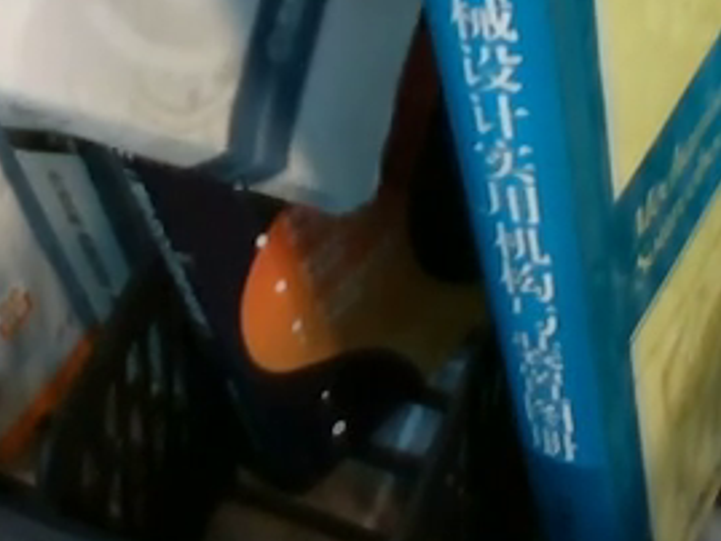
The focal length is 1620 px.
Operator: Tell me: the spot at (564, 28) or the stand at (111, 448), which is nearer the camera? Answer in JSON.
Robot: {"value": "spot at (564, 28)"}
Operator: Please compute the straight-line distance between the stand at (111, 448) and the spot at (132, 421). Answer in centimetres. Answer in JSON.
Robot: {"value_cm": 1.0}
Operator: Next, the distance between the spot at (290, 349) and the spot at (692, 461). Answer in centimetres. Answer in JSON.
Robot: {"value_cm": 10.1}
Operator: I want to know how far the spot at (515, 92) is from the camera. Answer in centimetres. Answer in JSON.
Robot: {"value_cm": 27.4}
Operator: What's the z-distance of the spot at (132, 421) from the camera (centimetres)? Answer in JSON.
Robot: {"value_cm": 39.8}
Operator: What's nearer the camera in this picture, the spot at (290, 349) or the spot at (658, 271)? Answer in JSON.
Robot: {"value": "spot at (658, 271)"}
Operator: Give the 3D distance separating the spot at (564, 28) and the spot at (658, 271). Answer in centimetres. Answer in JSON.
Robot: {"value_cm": 9.3}
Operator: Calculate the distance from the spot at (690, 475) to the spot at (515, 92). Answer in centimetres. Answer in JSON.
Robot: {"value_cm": 16.8}
